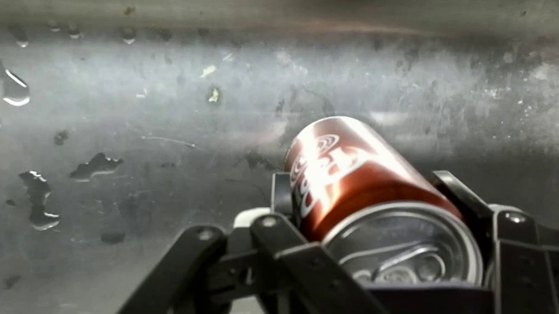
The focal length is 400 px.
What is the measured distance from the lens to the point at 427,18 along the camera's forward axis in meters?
0.204

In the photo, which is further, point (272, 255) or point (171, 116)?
point (171, 116)

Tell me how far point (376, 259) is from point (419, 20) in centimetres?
13.4

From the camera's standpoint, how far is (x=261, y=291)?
11.8cm

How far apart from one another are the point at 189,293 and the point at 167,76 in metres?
0.138

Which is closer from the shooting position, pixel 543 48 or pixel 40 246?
pixel 543 48

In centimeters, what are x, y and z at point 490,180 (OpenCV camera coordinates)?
(12.0, 1.3, 22.7)

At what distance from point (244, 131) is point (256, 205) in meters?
0.042

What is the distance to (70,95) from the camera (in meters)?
0.208

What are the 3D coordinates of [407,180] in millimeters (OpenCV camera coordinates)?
(42, 8, 133)

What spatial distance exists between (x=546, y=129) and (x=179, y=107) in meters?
0.197

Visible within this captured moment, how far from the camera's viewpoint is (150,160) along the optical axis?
218 millimetres

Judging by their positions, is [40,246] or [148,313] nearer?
[148,313]

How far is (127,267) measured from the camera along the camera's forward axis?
0.230 metres

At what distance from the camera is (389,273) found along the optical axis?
0.129m

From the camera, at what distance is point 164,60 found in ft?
0.678

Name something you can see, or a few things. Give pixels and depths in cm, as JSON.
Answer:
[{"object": "can", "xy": [356, 172], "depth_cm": 13.9}]

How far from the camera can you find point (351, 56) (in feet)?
0.689
